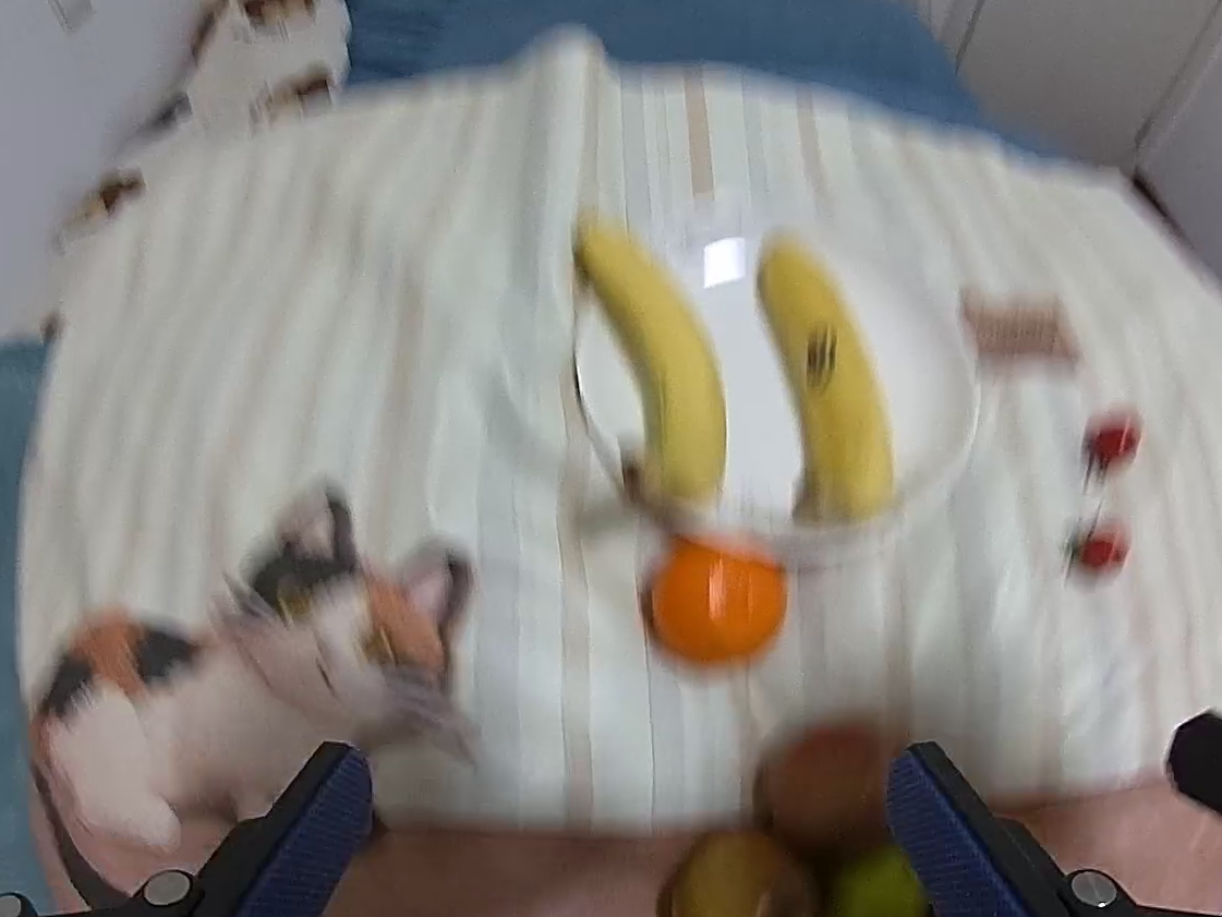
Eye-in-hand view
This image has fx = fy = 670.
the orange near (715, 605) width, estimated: 5.7 centimetres
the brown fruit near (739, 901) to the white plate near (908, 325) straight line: 28.3 centimetres
